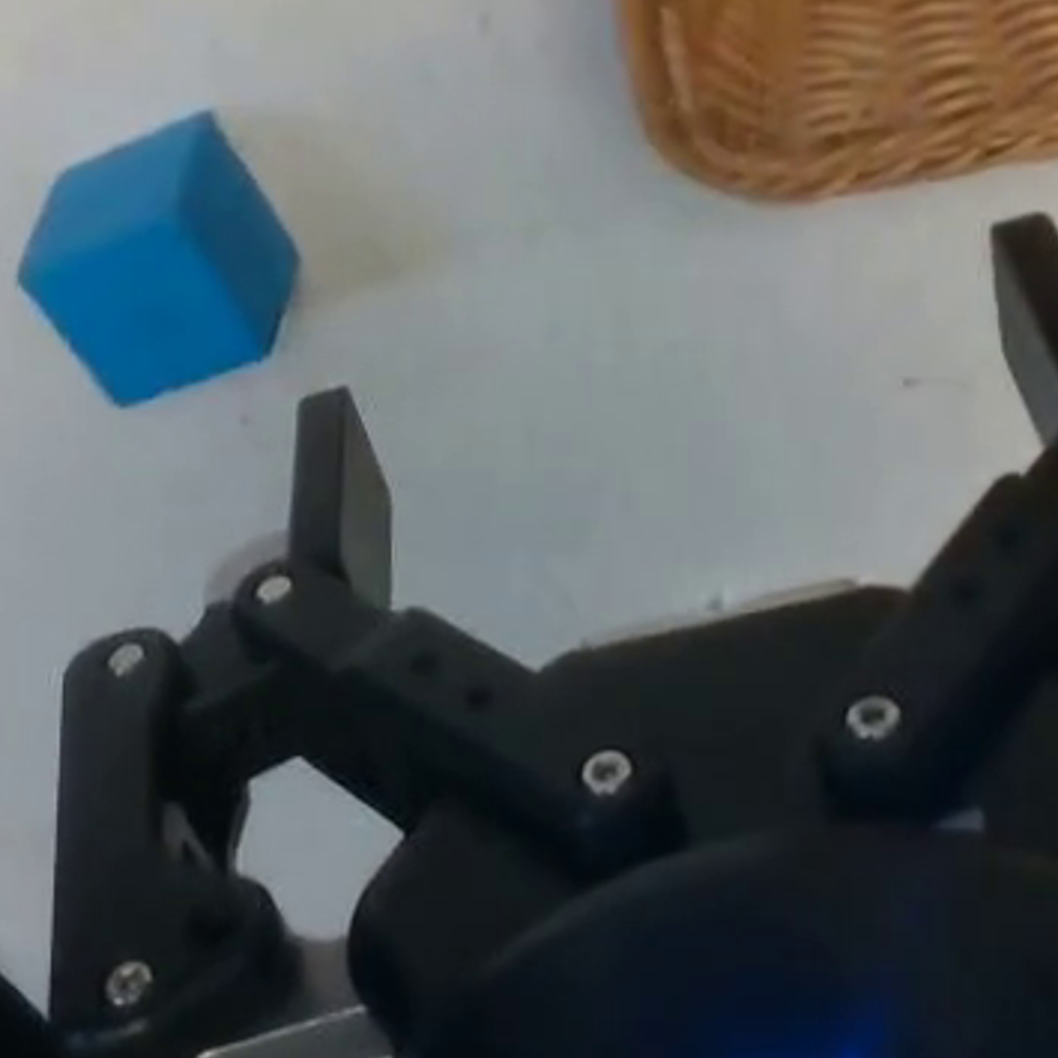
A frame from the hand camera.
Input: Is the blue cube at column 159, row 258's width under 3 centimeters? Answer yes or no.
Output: no
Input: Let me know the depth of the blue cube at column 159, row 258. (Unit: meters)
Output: around 0.461 meters
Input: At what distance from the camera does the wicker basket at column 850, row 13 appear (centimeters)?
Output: around 42.7 centimeters
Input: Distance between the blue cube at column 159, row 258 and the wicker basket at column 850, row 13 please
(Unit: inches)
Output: around 7.0 inches
